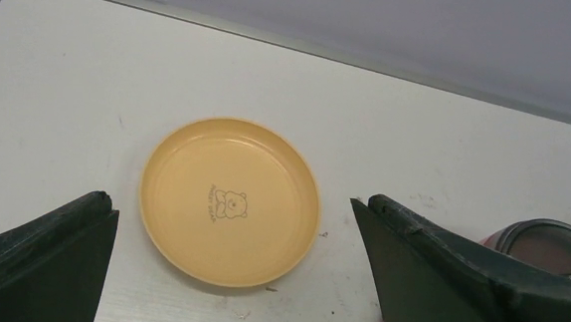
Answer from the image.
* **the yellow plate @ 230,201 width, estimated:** 196 mm
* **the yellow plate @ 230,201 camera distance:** 486 mm
